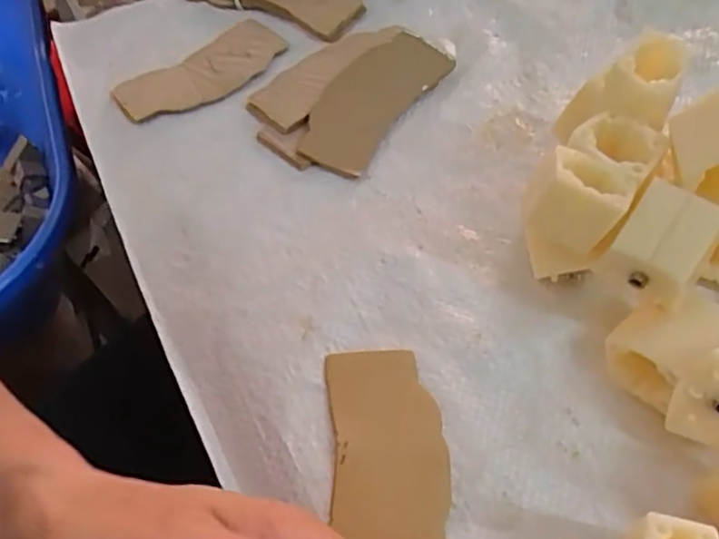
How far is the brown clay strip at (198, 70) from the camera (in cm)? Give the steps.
Opposite edges: (125, 115), (279, 35)
Real size ≈ 10.9 cm
Size in pixels = √((279 − 125)² + (115 − 35)²) = 174 px
Focal length ≈ 650 px
Distance from the camera = focal length × real size / size in pixels = 650 × 10.9 / 174 = 40.7 cm
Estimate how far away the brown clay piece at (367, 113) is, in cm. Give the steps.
Opposite edges: (421, 38), (314, 162)
Real size ≈ 9.6 cm
Size in pixels = √((421 − 314)² + (162 − 38)²) = 164 px
Distance from the camera = focal length × real size / size in pixels = 650 × 9.6 / 164 = 38.0 cm
